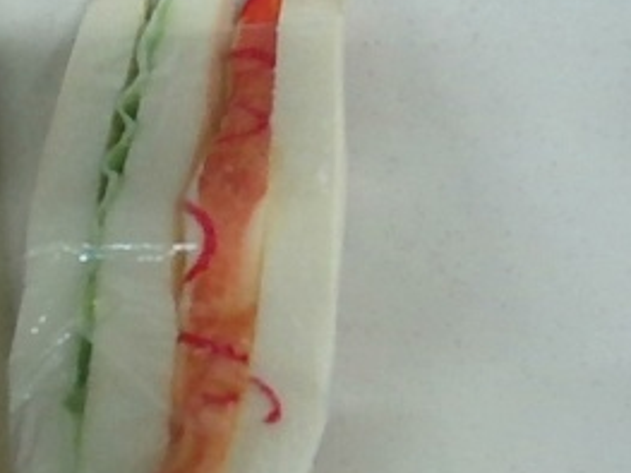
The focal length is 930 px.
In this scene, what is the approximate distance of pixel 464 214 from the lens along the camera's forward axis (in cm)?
20.0

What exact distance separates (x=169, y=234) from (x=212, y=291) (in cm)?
1.2

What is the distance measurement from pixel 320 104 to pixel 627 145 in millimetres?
83

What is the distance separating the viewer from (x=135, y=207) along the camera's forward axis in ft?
0.446

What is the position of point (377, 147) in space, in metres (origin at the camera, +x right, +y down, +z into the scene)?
(0.013, -0.019, 0.196)

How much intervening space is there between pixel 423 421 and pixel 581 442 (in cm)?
3.7

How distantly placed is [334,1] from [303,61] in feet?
0.075

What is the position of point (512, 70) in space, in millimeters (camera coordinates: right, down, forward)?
(41, -34, 193)

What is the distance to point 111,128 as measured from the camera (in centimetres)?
15.0

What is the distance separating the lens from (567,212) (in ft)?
0.660

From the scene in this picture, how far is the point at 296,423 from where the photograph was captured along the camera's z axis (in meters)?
0.121

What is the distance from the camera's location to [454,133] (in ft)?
0.642

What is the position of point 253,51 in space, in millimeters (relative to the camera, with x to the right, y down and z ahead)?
(-11, -31, 156)

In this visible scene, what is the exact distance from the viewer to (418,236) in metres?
0.201

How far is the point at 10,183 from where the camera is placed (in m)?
0.195

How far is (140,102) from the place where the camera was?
0.494ft

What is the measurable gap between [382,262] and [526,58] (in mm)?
52
